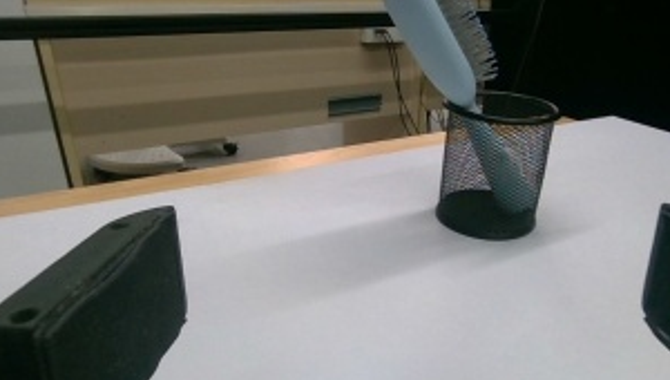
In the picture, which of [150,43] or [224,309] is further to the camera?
[150,43]

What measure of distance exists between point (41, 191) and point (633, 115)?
1.73m

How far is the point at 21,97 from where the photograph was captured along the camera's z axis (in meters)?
1.25

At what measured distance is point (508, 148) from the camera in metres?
0.34

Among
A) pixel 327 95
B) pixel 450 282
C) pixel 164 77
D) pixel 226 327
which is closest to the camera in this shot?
pixel 226 327

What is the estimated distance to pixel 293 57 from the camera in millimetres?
1548

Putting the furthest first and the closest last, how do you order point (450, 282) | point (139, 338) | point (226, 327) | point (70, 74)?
point (70, 74)
point (450, 282)
point (226, 327)
point (139, 338)

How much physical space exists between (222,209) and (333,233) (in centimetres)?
10.4

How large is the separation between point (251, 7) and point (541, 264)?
1275 mm

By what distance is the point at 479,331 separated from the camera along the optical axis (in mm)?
276

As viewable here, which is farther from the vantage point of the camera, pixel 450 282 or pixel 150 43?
pixel 150 43

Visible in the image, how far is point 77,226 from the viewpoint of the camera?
0.39 meters

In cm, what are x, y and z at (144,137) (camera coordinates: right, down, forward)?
(-56.1, -15.4, 146.1)

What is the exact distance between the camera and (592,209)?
0.42 meters

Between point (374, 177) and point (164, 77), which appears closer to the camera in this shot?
point (374, 177)

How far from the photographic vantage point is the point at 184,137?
4.969 feet

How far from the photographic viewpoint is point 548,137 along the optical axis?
34.8 centimetres

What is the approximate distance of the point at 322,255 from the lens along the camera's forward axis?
0.35 meters

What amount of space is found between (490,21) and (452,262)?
1.29 meters

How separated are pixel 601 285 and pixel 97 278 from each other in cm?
33.1

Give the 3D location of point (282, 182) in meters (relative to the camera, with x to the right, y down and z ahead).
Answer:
(-0.050, -0.007, 0.477)

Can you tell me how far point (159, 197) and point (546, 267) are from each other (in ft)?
1.08

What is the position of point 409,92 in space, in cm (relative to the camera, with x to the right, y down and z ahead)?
(27.8, -35.8, 178.1)
